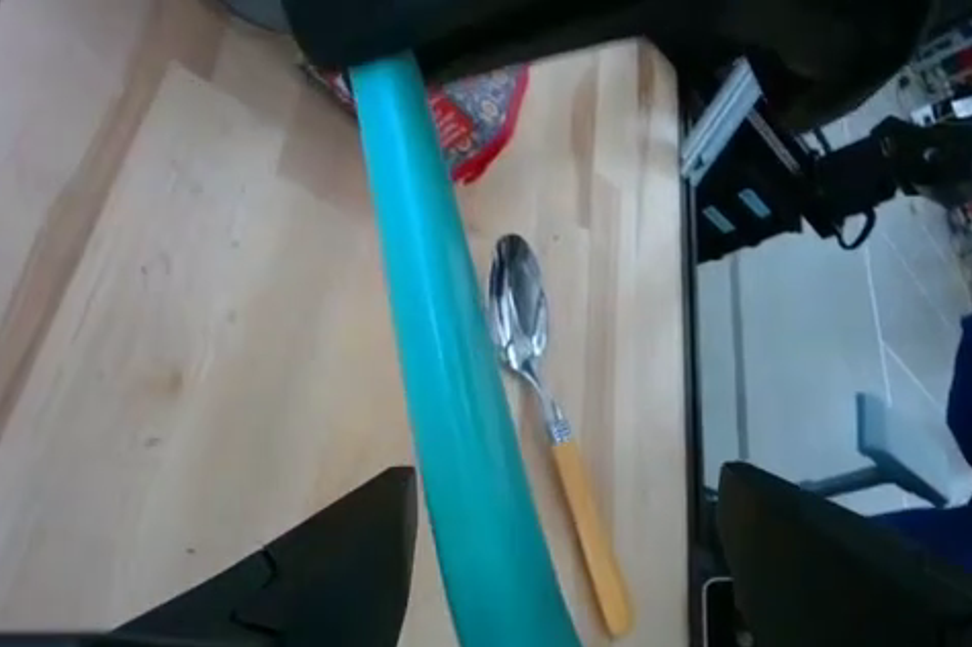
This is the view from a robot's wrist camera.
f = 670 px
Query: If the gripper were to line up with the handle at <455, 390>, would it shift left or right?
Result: left
